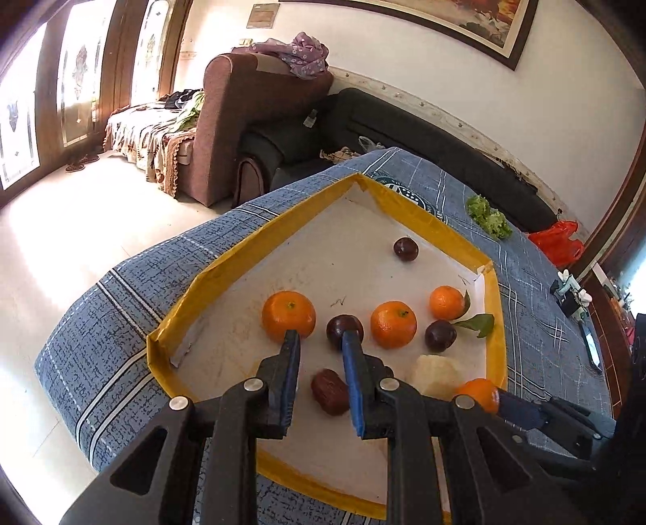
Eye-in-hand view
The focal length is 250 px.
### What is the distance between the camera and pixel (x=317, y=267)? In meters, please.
About 0.223 meters.

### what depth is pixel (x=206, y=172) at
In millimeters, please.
About 1193 millimeters.

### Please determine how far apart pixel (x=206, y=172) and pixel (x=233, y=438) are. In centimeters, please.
About 143.0 centimeters.

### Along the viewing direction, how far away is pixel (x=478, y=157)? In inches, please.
About 48.1 inches.

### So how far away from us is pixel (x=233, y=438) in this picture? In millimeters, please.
About 50 millimeters.

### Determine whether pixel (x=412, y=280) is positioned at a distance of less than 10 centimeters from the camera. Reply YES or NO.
NO.

